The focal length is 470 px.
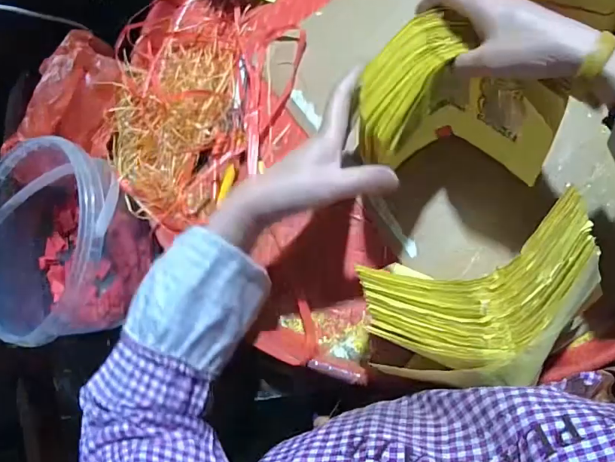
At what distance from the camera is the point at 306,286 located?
18.47 inches

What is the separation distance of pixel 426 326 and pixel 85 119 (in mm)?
474

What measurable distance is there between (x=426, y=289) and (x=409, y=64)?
0.171 m

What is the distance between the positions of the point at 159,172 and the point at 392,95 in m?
0.285

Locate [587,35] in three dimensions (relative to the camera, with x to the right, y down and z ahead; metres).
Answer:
(0.181, -0.138, 0.249)

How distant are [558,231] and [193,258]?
267 mm

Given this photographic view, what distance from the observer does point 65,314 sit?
0.406 meters

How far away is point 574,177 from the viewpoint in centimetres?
39.4

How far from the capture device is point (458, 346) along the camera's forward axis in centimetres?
28.3

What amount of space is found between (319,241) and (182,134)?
20.7 centimetres

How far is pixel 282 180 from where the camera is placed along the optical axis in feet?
1.185

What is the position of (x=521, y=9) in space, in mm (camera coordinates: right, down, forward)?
(144, -159, 274)

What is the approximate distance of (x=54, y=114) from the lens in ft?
1.626

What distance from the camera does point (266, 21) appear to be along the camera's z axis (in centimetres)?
54.7

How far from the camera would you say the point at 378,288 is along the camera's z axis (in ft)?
1.021

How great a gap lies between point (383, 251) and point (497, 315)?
6.76 inches

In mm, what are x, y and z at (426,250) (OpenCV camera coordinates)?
(111, 18, 426)

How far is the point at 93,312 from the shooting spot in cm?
54.3
